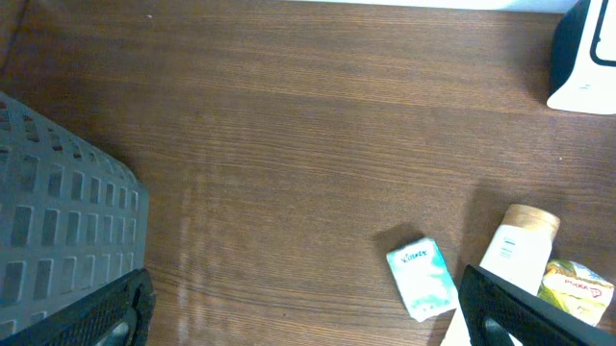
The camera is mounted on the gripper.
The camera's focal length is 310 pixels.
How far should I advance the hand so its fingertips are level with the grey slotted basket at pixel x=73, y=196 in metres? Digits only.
0.153
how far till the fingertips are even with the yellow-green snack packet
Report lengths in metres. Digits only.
0.158
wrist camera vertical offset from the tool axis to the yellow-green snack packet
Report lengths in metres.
down by 0.168
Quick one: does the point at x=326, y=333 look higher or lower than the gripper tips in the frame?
lower
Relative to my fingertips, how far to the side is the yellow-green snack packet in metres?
right by 0.266
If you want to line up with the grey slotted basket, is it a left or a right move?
left
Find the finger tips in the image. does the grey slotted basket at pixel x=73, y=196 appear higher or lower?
higher
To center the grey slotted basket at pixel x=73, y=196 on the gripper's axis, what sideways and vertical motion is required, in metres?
left by 0.197, down by 0.059
